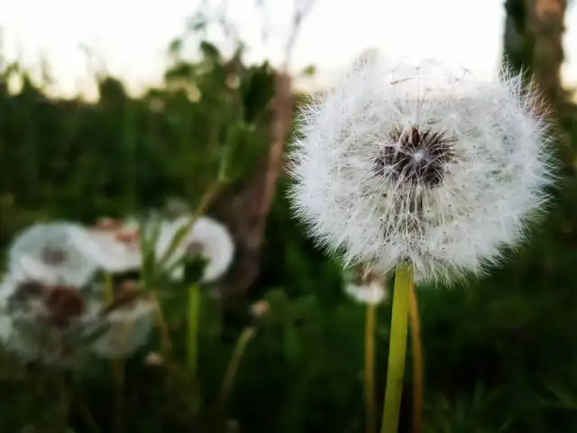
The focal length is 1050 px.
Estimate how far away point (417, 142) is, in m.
0.190
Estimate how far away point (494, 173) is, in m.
0.193
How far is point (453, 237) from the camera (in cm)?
18.8
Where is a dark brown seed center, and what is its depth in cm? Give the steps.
Location: (416, 157)
Edge pixels: (375, 161), (453, 153)
Size in the image = √((453 - 375)² + (161 - 153)²) = 78 px
Physical size ≈ 1.4 cm
Depth = focal length × physical size / size in the image = 1050 × 1.4 / 78 = 18.8 cm
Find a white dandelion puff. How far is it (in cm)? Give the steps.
Location: (420, 167)
Edge pixels: (290, 170), (550, 165)
Size in the image = √((550 - 290)² + (170 - 165)²) = 260 px
Physical size ≈ 4.7 cm
Depth = focal length × physical size / size in the image = 1050 × 4.7 / 260 = 19.0 cm
